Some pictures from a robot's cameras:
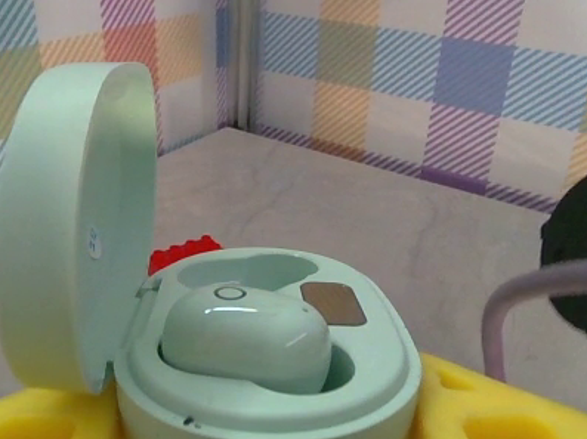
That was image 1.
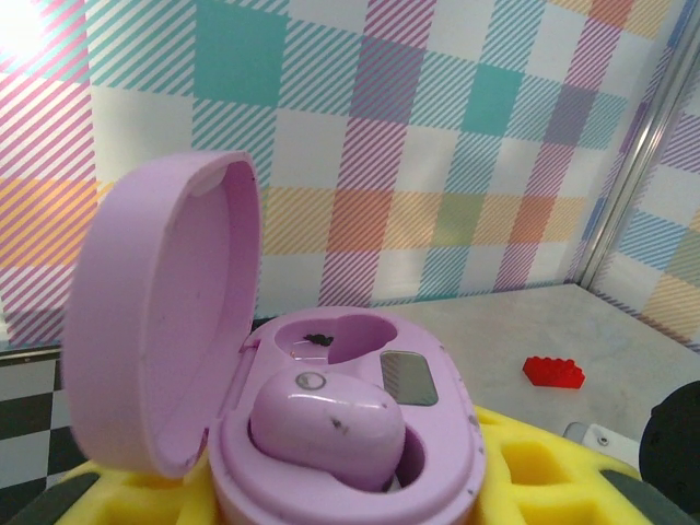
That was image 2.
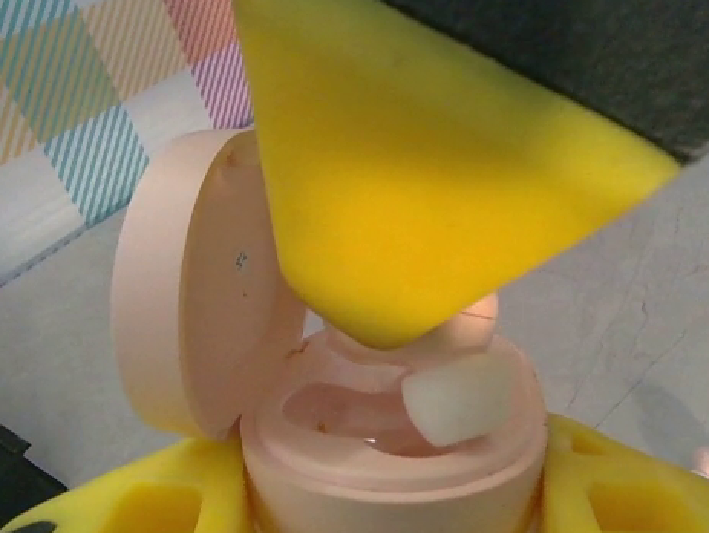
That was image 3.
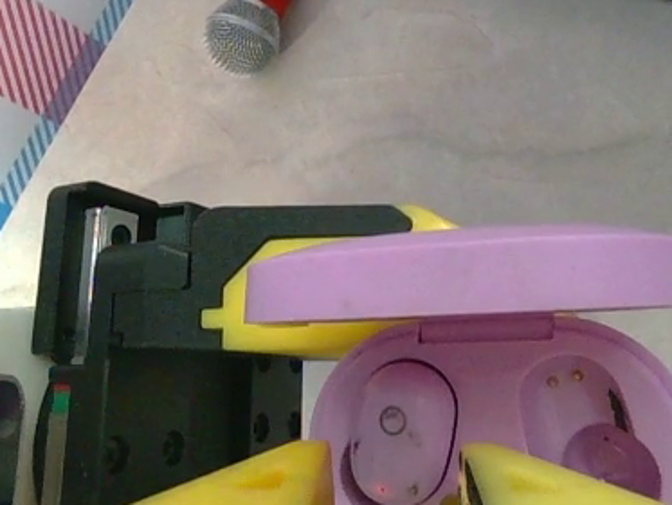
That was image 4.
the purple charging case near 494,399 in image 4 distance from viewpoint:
106 mm
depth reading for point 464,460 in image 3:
64 mm
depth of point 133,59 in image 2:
387 mm
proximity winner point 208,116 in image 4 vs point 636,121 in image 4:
point 636,121 in image 4
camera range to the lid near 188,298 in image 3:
67 mm
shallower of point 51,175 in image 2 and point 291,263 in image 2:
point 51,175 in image 2
